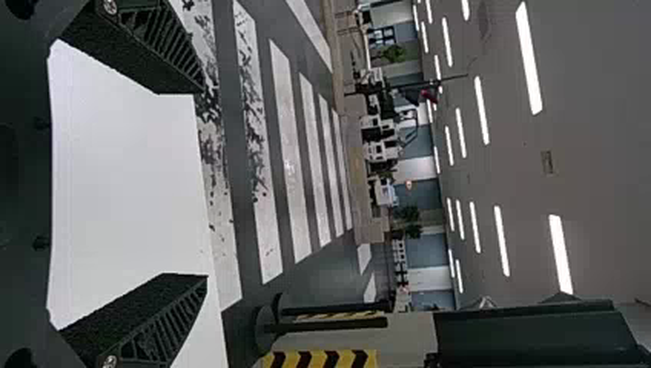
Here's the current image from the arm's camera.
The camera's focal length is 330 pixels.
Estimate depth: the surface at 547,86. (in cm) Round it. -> approximately 346 centimeters
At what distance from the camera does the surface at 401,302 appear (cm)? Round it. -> approximately 1120 centimeters
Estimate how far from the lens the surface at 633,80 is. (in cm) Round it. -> approximately 223 centimeters
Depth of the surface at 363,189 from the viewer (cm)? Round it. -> approximately 715 centimeters
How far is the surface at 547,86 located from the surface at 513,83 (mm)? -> approximately 1040 millimeters
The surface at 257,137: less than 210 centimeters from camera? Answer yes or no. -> no
